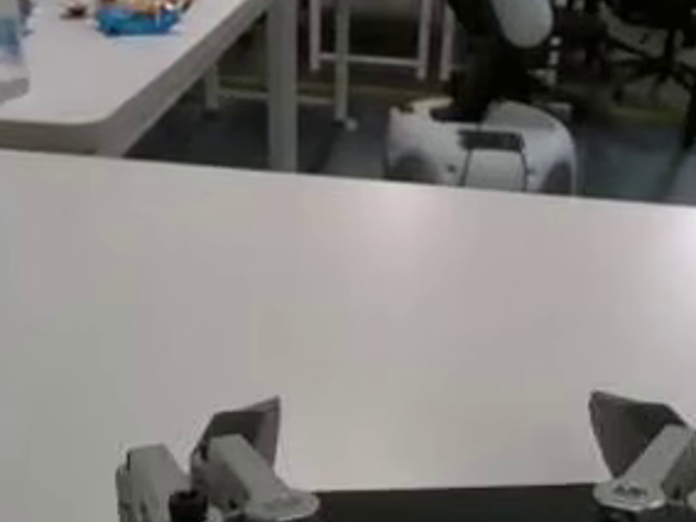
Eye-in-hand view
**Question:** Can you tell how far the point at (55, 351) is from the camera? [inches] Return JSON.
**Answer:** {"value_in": 16.4}

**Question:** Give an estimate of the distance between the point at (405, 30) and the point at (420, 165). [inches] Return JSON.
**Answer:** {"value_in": 94.9}

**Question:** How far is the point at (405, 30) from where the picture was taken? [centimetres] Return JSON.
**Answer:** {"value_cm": 448.0}

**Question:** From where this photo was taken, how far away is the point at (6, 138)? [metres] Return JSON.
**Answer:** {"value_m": 0.712}

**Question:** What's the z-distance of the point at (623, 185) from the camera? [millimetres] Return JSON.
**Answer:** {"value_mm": 2741}

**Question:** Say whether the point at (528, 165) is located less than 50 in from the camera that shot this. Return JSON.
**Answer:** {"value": false}

